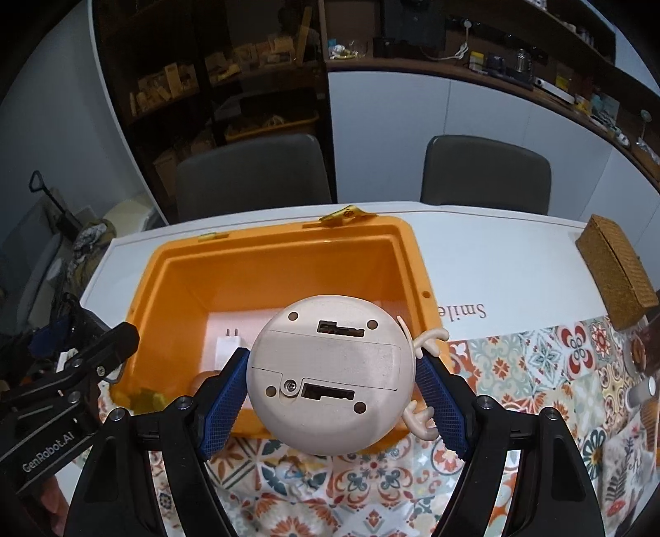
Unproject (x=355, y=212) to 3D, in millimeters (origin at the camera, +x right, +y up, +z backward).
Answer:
(20, 67, -229)

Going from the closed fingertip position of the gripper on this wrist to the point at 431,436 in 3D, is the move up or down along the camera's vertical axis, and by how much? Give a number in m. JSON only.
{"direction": "down", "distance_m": 0.027}

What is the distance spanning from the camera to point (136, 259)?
0.465 meters

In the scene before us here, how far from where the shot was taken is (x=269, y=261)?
0.885 ft

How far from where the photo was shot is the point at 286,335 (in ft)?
0.332

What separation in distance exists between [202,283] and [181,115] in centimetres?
123.0

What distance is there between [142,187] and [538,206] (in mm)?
1896

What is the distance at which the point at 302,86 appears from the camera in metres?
0.962

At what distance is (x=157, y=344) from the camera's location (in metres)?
0.225

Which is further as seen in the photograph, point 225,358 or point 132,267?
point 132,267

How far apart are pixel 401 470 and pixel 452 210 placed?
0.470 metres

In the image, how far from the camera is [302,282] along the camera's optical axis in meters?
0.302

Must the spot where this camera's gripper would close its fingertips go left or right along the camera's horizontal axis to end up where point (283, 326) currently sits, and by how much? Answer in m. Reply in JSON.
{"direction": "left", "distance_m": 0.022}

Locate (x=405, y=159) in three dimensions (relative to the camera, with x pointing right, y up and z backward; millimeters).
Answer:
(255, 447, -805)

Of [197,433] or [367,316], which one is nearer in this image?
[197,433]

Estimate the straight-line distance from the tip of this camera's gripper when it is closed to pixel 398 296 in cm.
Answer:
13.1

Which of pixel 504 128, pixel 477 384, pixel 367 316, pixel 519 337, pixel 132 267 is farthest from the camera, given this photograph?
pixel 504 128

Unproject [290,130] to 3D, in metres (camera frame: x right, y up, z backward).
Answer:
(-0.164, 0.583, -0.827)

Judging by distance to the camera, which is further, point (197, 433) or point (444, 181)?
point (444, 181)

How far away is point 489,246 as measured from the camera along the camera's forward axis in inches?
16.19

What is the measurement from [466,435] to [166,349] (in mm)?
295

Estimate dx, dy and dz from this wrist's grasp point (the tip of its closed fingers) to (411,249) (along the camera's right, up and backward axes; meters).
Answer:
(0.070, 0.069, -0.094)

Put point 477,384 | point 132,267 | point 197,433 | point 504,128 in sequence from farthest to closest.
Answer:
1. point 504,128
2. point 132,267
3. point 477,384
4. point 197,433

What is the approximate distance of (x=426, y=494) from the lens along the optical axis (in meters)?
0.203

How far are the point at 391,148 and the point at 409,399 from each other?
2.859 feet

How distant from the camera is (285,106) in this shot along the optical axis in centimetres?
92.6

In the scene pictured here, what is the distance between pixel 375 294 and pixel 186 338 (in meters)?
0.254
